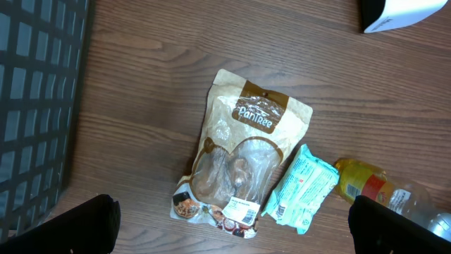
**how far in front of the tool tip is the teal packet, along the approach
Use cm.**
19.7 centimetres

**To center the white barcode scanner on the gripper's axis, what sideways and vertical motion is required? Use cm.**
Right 20.9 centimetres; up 7.5 centimetres

**The teal packet, left or right of the fingertips, and how much? Use cm.**
Right 12.4 centimetres

